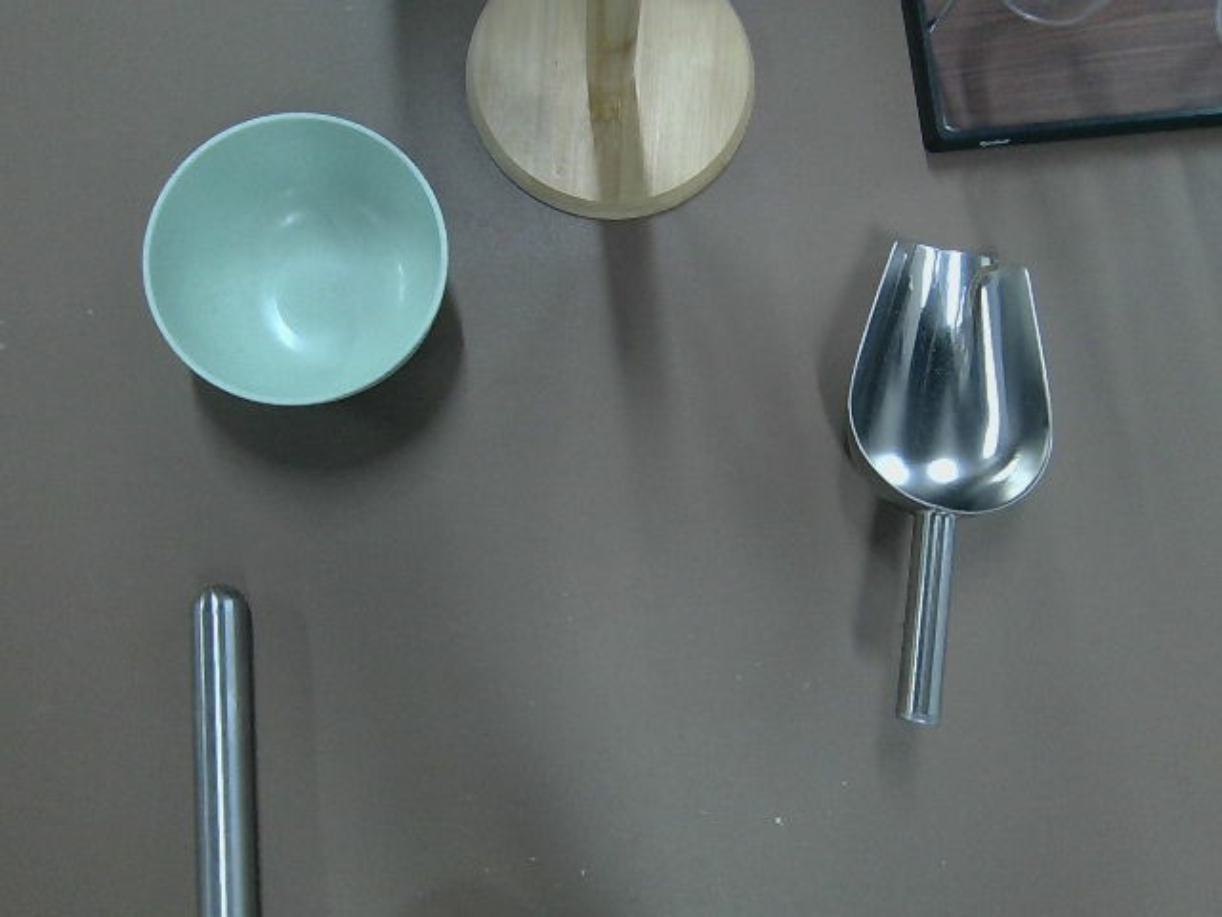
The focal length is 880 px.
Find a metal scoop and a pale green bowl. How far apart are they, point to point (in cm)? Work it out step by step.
Metal scoop: pixel (948, 392), depth ≈ 43.2 cm
Pale green bowl: pixel (298, 256), depth ≈ 44.3 cm
Offset in the image plane ≈ 32.9 cm
Depth offset = 44.3 − 43.2 = 1.1 cm
Distance = √(offset in the image plane² + depth offset²) = √(32.9² + 1.1²) = 32.9 cm
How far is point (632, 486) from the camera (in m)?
0.44
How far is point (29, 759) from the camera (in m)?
0.42
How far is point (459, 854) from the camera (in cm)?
42.2
